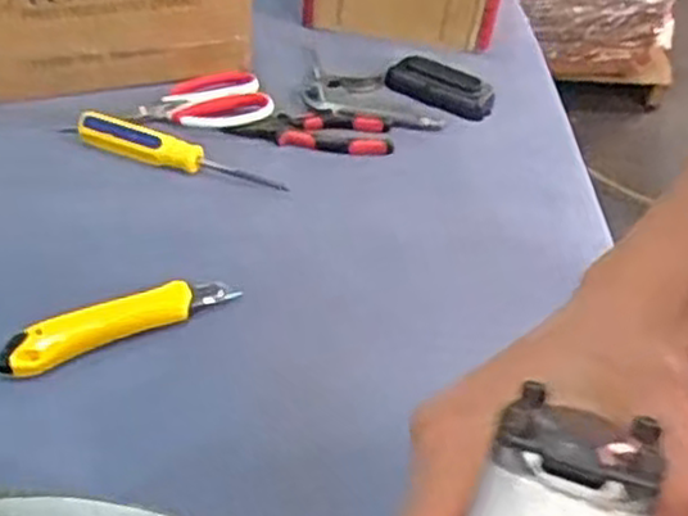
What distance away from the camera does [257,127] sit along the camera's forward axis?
0.875 m

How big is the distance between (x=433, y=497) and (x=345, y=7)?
2.601 ft

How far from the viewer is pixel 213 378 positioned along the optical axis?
2.107 feet

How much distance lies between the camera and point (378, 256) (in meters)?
0.764

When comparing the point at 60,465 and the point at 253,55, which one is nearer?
the point at 60,465

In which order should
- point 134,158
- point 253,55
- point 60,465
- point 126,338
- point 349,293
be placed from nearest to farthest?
point 60,465 → point 126,338 → point 349,293 → point 134,158 → point 253,55

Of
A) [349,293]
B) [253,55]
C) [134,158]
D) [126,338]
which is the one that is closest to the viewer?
[126,338]

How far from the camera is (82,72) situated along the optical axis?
0.897 meters

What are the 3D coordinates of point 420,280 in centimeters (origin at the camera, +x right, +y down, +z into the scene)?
(6.2, 1.8, 75.3)

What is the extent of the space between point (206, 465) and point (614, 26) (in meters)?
1.888

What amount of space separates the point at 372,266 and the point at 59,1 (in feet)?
1.246

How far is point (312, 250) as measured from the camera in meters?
0.749

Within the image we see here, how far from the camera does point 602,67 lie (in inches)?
89.75

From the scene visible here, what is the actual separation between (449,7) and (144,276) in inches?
19.07

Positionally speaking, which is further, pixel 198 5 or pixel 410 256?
pixel 198 5

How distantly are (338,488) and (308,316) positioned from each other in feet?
0.524

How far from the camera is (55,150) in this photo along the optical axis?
32.80 inches

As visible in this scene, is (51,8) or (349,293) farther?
(51,8)

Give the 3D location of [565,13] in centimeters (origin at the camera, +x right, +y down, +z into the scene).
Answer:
(51.7, -57.1, 216.5)

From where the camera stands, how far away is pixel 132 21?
0.879 metres

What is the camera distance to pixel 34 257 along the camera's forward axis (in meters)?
0.698

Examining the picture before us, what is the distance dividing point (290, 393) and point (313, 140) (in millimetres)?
306

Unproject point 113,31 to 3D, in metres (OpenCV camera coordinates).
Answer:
(-0.217, -0.214, 0.880)
